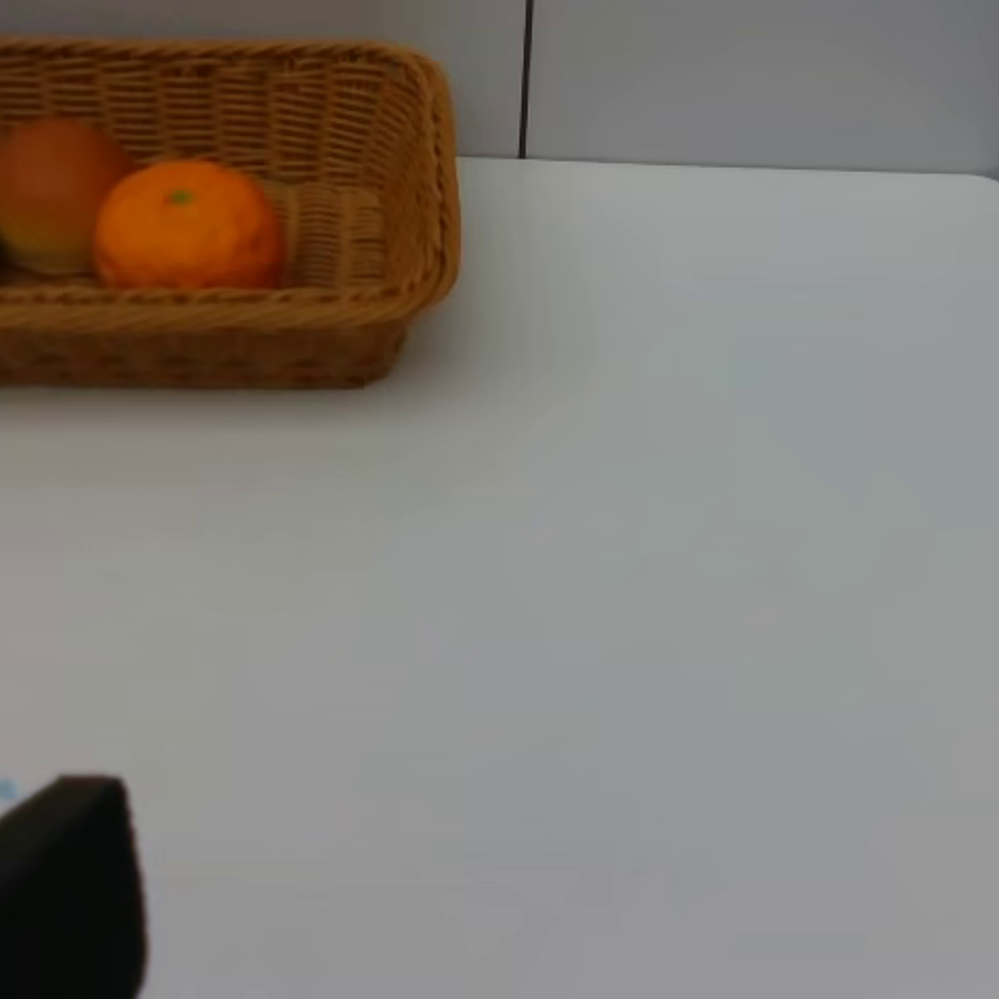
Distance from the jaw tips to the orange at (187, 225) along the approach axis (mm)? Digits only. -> 406
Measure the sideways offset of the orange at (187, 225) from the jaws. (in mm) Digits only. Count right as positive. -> -164
